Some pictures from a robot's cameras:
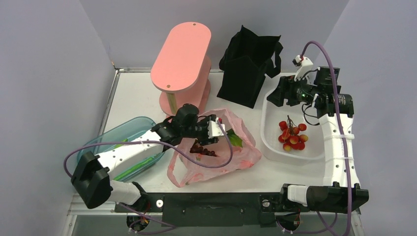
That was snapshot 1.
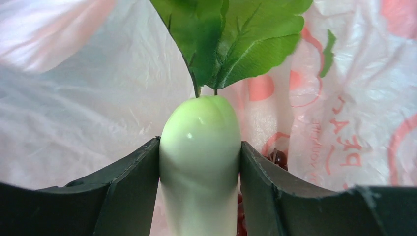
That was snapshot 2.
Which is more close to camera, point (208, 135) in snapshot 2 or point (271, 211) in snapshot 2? point (271, 211) in snapshot 2
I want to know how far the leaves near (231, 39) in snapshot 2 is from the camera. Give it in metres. 0.121
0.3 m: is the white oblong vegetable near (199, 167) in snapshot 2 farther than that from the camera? nope
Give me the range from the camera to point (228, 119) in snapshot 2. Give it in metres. 0.128
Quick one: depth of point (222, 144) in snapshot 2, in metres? 0.120
